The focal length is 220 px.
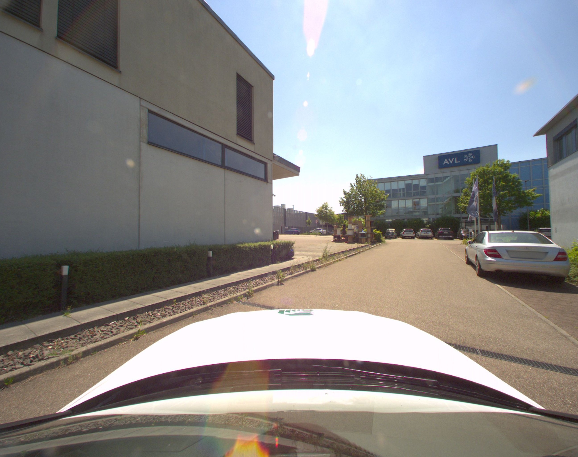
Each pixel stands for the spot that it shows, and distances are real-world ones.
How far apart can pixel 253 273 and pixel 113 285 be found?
11.0 feet

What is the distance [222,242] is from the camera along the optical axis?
26.5 feet

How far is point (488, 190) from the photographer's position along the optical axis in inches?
1147

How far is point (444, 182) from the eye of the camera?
38.0 m

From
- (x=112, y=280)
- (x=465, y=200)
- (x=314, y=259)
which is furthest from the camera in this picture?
(x=465, y=200)

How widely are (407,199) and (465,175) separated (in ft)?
32.3

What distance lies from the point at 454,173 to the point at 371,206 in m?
16.4

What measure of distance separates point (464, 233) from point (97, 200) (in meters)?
36.1

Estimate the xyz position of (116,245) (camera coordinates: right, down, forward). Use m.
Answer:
(-4.29, 0.45, 5.26)

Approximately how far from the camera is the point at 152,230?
598cm

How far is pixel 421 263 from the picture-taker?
31.2 ft

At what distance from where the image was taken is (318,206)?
151 feet

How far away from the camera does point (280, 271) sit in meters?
6.27

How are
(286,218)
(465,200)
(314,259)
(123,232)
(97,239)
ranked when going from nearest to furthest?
(97,239) → (123,232) → (314,259) → (465,200) → (286,218)

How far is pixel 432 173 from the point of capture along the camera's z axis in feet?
128

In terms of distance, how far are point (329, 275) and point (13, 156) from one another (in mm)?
7669

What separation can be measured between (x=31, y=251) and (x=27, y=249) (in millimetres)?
65

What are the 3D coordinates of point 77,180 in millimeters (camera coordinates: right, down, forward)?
(-4648, -998, 4672)

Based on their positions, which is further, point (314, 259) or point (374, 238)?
point (374, 238)

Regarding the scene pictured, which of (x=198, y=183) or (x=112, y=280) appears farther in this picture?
(x=198, y=183)

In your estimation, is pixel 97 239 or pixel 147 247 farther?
pixel 147 247

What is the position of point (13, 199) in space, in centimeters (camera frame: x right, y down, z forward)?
(-511, -50, 395)

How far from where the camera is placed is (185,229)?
6805 millimetres
